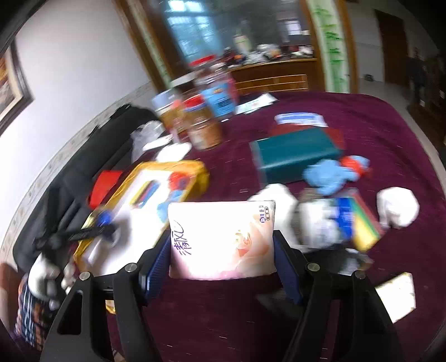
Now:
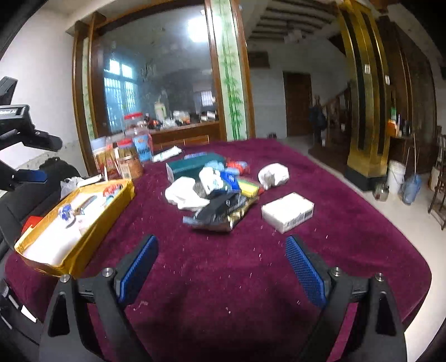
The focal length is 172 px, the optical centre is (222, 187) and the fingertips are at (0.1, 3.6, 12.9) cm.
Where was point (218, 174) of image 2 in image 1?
[329, 211]
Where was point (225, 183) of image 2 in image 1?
[339, 234]
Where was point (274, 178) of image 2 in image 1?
[399, 219]
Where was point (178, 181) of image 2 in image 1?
[270, 192]
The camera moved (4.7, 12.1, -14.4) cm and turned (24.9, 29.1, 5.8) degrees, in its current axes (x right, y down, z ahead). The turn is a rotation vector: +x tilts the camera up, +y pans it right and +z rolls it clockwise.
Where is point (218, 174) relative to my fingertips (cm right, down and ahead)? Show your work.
Match in image 1: (329, 211)
Lens distortion: significant, but it mostly cancels in the depth
Corrected for the turn = (329, 211) rotated by (-24.9, -29.1, -5.8) degrees = (242, 280)
Disparity in y = 280 - 174 = 106 px
Pixels from centre = 280 - 187 = 93 px
Depth = (focal length · move down - pixels from centre · move ahead) / disparity = (172 · 12.1 - 93 · (-14.4)) / 106 = (2081.2 - (-1339.2)) / 106 = 3420.4 / 106 = 32.3 cm
Right of the camera = (x - centre x) · depth / focal length = (218 - 222) · 32.3 / 172 = -0.8 cm
Down from the camera = (y - centre y) · depth / focal length = (174 - 187) · 32.3 / 172 = -2.4 cm
Offset = (right, down, depth) - fingertips = (-0.8, -2.4, 32.3) - (0.1, 3.6, 12.9) = (-0.9, -6.0, 19.4) cm
Is that point where the fingertips would close? no
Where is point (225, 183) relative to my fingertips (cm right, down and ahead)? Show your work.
Match in image 1: (339, 234)
Lens distortion: significant, but it mostly cancels in the depth
Corrected for the turn = (339, 234) rotated by (-24.9, -29.1, -5.8) degrees = (256, 303)
Disparity in y = 303 - 183 = 120 px
Pixels from centre = 303 - 187 = 116 px
Depth = (focal length · move down - pixels from centre · move ahead) / disparity = (172 · 12.1 - 116 · (-14.4)) / 120 = (2081.2 - (-1670.4)) / 120 = 3751.6 / 120 = 31.3 cm
Right of the camera ≈ 0.7 cm
Down from the camera ≈ -0.7 cm
Offset = (right, down, depth) - fingertips = (0.7, -0.7, 31.3) - (0.1, 3.6, 12.9) = (0.6, -4.3, 18.4) cm
Is that point where the fingertips would close? no
